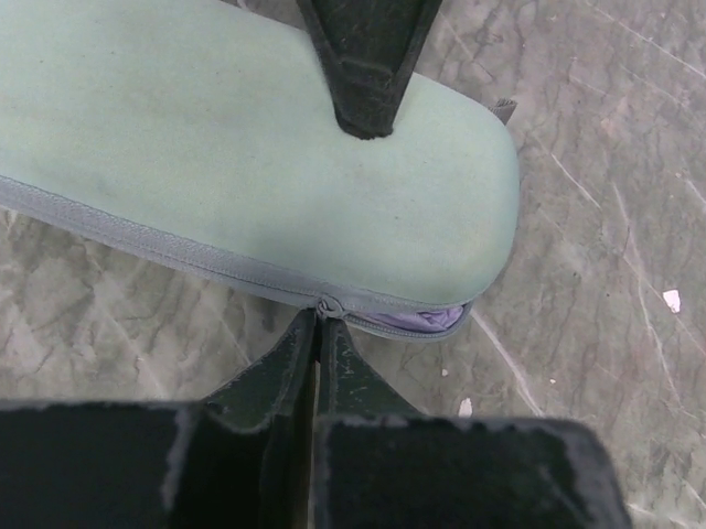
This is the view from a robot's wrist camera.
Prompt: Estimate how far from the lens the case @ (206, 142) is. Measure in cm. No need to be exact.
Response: That's 12 cm.

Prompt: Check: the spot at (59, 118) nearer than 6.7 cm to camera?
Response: No

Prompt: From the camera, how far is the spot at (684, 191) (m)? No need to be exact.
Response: It's 0.22 m away.

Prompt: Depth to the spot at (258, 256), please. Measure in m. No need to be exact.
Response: About 0.12 m.

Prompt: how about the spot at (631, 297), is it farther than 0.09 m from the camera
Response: Yes

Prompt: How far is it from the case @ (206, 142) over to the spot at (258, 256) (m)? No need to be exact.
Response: About 0.03 m apart.

